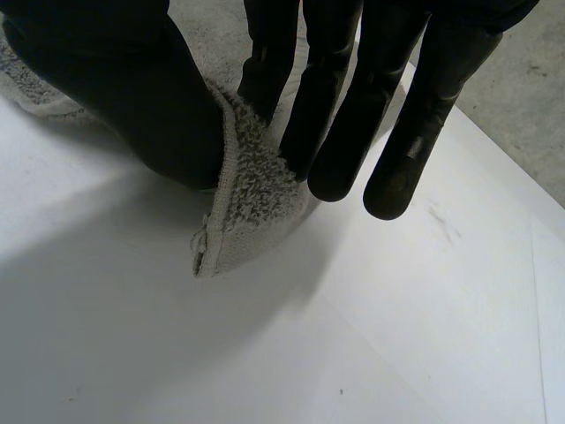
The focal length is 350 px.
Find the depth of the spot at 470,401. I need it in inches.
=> approximately 7.3 inches
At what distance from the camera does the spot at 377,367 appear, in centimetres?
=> approximately 16.5 centimetres
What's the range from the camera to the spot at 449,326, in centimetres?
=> approximately 21.2 centimetres
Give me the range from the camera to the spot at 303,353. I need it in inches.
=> approximately 5.9 inches
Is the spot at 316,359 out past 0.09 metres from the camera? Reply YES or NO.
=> YES
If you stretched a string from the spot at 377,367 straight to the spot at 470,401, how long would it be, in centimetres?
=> approximately 6.5 centimetres
